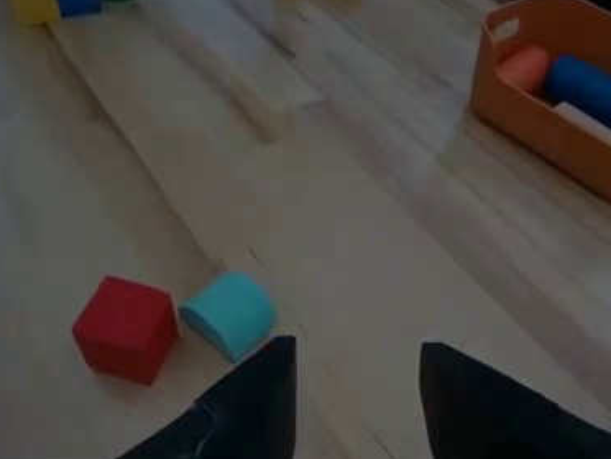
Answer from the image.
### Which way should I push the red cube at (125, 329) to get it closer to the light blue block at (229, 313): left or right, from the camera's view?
right

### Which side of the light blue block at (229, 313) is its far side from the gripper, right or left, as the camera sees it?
left

